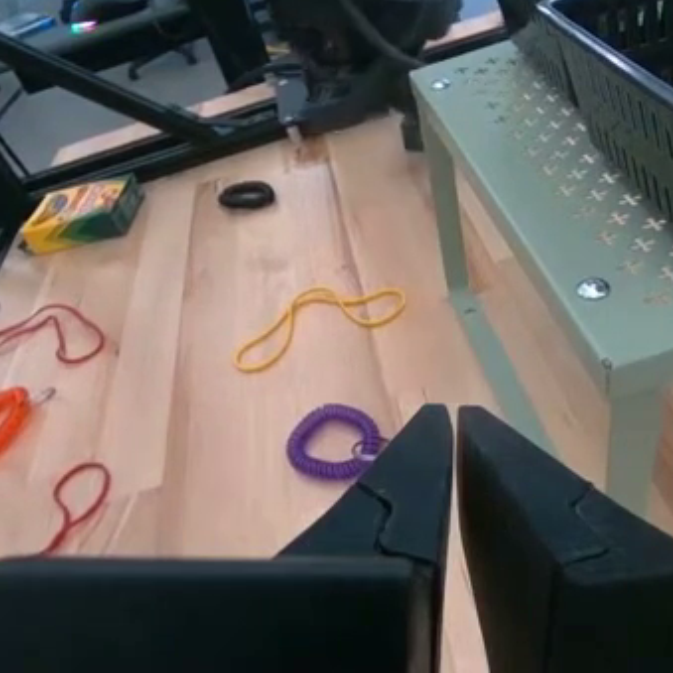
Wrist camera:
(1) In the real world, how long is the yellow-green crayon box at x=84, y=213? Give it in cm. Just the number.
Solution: 11.4
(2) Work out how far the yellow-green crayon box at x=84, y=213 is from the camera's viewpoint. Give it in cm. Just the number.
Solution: 59.6
